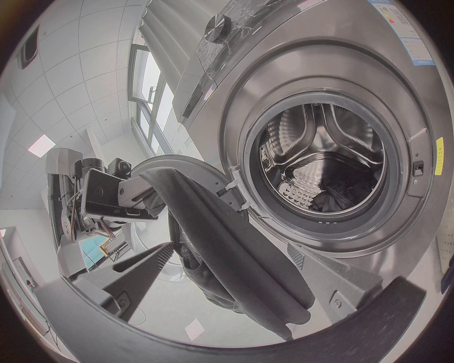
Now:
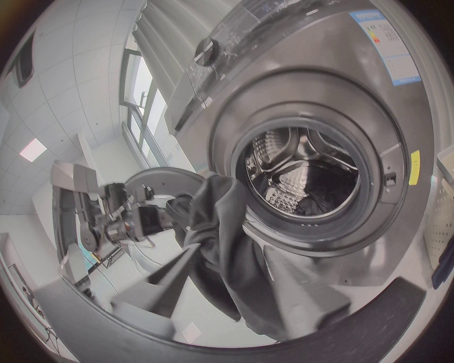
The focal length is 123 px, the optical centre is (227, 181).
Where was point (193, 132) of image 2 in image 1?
[202, 117]
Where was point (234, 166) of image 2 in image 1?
[248, 153]
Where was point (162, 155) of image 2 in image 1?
[172, 151]
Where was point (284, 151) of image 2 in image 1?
[299, 143]
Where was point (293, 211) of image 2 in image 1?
[308, 208]
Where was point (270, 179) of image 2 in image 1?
[283, 174]
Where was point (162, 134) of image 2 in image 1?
[171, 130]
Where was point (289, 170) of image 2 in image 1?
[303, 163]
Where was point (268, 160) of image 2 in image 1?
[281, 153]
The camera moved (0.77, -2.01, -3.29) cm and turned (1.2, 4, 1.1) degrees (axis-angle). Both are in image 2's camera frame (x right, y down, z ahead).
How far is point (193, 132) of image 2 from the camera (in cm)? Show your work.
In image 1: (202, 117)
Lens distortion: too large to triangulate
Depth ~ 32.0 cm
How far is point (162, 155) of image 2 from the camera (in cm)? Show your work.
In image 1: (172, 151)
Lens distortion: too large to triangulate
Depth ~ 247.6 cm
